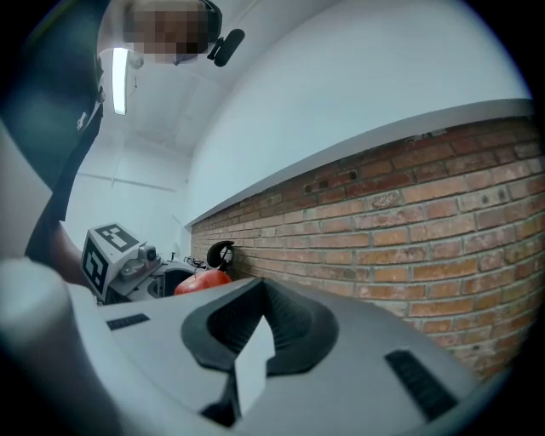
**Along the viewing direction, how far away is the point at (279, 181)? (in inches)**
23.1 inches.

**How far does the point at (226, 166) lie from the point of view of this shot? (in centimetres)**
86.5 centimetres.

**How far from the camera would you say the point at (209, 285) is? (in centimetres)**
12.8 centimetres.

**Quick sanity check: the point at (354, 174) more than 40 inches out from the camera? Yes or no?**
No.

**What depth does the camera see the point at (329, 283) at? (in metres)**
0.419 metres.

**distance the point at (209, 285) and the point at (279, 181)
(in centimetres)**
53.1 centimetres.

